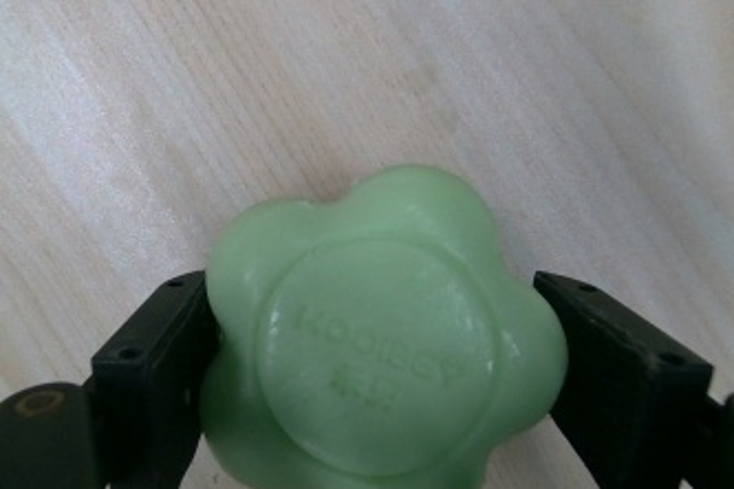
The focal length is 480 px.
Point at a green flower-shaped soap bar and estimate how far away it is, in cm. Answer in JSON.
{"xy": [389, 364], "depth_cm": 6.2}
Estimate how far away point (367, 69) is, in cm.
10.5
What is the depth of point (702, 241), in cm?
10.8
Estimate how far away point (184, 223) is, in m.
0.111
